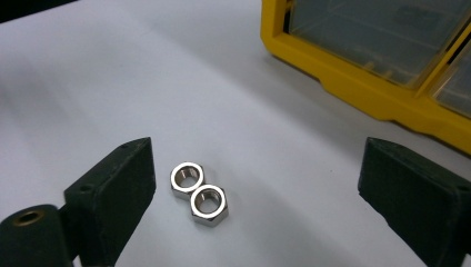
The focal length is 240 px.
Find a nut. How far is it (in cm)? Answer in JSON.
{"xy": [208, 191], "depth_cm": 14.3}
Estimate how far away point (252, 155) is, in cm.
16.9
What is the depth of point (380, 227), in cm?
13.5
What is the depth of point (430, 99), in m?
0.160
